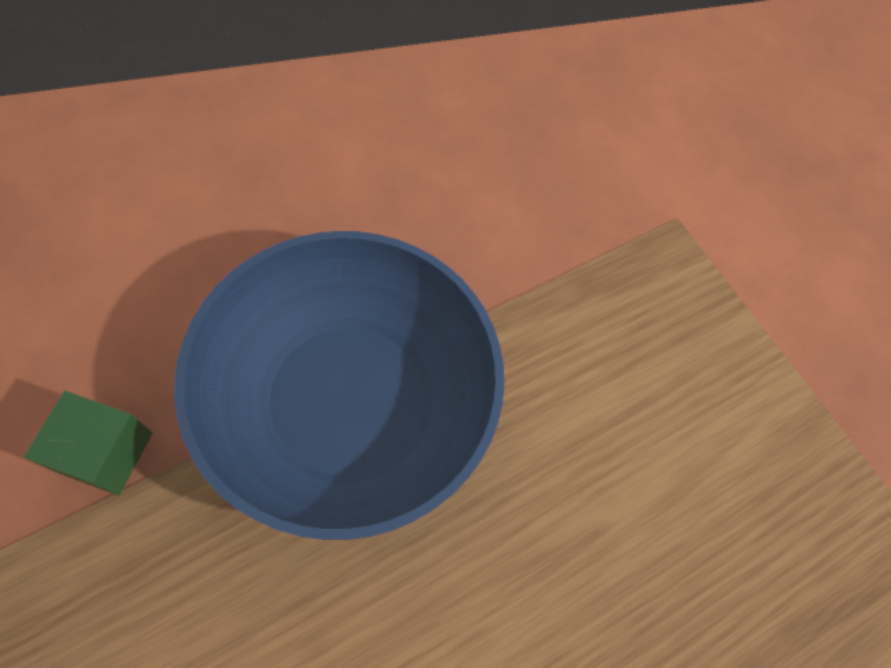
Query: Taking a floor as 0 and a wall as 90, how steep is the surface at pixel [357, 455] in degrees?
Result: Roughly 0°.
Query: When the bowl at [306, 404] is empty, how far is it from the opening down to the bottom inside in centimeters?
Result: Roughly 3 cm.
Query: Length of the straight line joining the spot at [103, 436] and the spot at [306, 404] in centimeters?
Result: Roughly 8 cm.
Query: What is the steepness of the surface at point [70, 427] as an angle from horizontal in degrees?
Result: Roughly 0°.
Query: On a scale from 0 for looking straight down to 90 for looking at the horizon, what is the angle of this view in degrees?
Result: Roughly 24°.
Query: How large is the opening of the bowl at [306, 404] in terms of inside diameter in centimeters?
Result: Roughly 12 cm.
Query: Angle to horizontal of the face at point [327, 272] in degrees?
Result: Roughly 54°.
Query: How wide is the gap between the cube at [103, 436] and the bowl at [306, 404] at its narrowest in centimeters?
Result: Roughly 2 cm.
